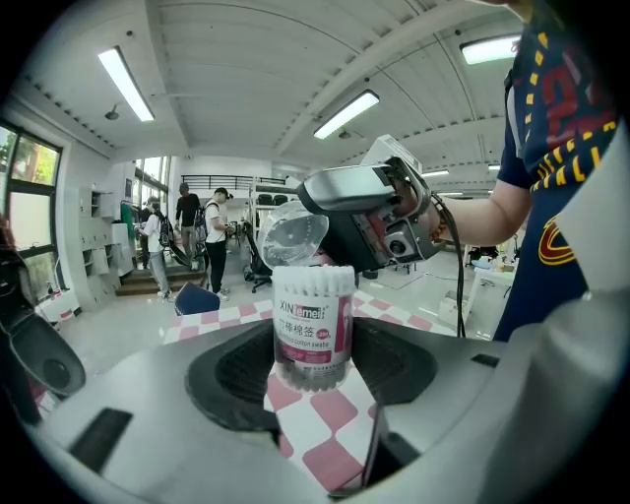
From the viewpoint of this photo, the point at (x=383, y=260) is 0.18 metres away.
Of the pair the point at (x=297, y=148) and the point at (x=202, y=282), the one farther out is the point at (x=297, y=148).
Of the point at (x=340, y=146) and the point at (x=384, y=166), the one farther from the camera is the point at (x=340, y=146).
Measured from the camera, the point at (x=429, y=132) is 1.90 metres away.
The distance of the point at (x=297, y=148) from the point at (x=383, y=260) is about 3.88 metres.
